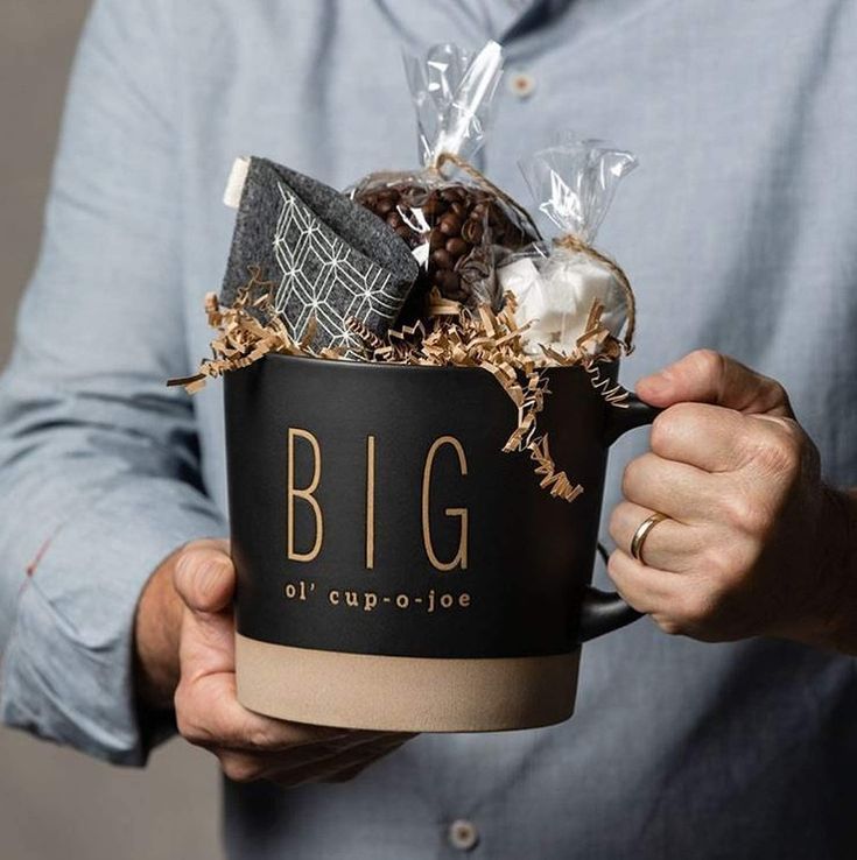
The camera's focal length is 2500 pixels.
* **the silver wedding ring longest dimension (cm):** 2.0
* **the black ceramic mug located at <414, 543> / the bag of coffee beans located at <442, 201> distance (cm):** 14.9
* **grip width for the bag of coffee beans located at <442, 201> (cm):** 7.3
* **the black ceramic mug real width (cm):** 14.9
* **depth to the silver wedding ring (cm):** 100.8
